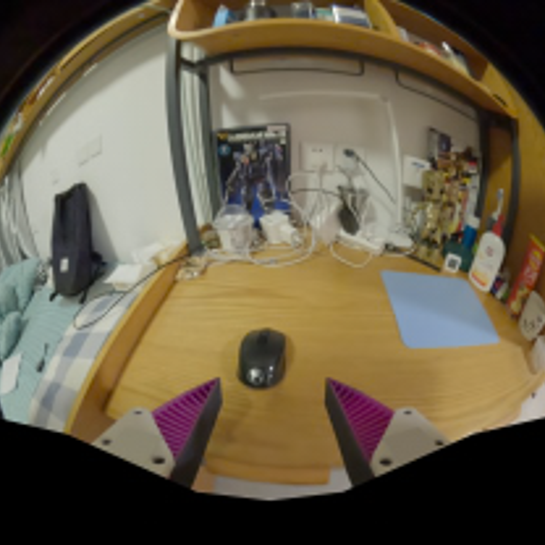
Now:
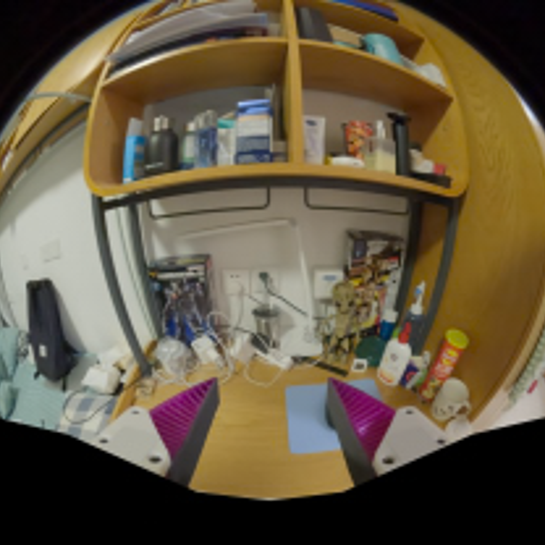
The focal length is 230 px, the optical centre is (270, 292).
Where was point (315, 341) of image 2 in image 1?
[403, 233]
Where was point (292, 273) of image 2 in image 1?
[379, 155]
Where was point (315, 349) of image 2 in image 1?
[404, 241]
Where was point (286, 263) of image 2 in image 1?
[374, 143]
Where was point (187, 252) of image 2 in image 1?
[262, 121]
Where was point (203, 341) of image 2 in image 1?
[274, 216]
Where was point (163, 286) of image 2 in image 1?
[233, 150]
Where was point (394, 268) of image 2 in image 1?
[473, 173]
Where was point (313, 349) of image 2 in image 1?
[401, 240]
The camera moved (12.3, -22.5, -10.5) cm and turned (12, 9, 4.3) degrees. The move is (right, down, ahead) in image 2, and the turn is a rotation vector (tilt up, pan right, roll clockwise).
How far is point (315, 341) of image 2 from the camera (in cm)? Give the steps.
Match in image 1: (403, 233)
Lens distortion: too large to triangulate
Depth by eye ≈ 74.1 cm
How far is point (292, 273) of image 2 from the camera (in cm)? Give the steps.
Match in image 1: (379, 155)
Lens distortion: too large to triangulate
Depth by eye ≈ 72.8 cm
